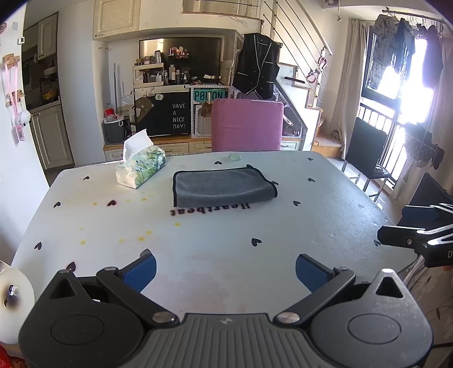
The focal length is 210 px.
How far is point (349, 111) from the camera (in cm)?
246.3
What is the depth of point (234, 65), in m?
1.77
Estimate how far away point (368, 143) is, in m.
1.53
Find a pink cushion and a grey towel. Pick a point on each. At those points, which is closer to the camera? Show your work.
Pink cushion: at (244, 125), depth ≈ 200.0 cm
Grey towel: at (239, 185), depth ≈ 65.0 cm
Compare the depths: 65.0 < 200.0
Closer: grey towel
